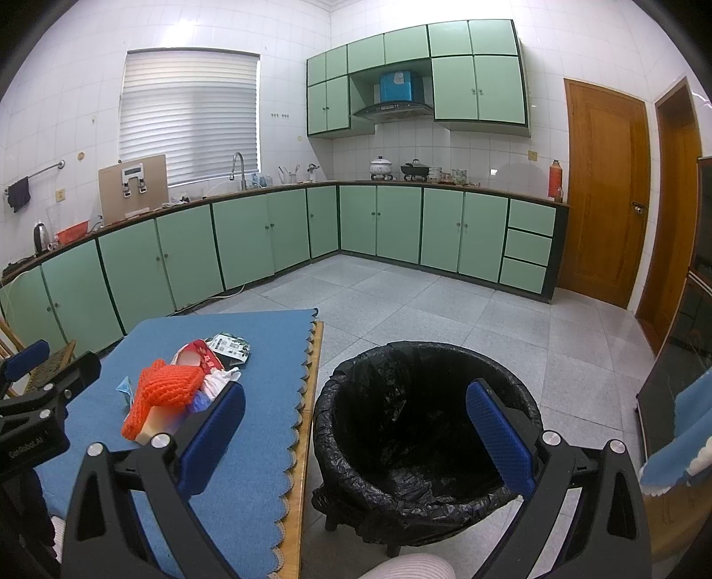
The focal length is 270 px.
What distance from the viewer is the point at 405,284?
2.158 m

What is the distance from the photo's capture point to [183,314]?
5.652 feet

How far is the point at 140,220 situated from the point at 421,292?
2074 mm

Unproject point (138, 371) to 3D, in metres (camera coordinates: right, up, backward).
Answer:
(-0.478, -0.151, -0.443)

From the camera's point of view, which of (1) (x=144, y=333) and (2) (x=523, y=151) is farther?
(2) (x=523, y=151)

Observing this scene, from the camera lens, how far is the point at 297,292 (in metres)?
2.064

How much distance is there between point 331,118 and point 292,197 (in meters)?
1.139

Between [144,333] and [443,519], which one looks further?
[144,333]

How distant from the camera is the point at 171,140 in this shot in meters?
1.621

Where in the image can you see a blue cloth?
(685, 437)

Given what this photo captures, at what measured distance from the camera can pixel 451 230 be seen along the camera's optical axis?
211.3cm

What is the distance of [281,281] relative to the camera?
7.488ft

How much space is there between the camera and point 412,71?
1935 mm

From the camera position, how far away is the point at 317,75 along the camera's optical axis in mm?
2317

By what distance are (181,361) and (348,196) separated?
8.373ft

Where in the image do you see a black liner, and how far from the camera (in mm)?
(427, 423), 530 mm

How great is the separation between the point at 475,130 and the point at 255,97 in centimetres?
220.9

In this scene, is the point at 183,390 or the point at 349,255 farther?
the point at 349,255

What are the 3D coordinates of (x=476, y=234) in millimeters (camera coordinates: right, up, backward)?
(960, 549, -1988)
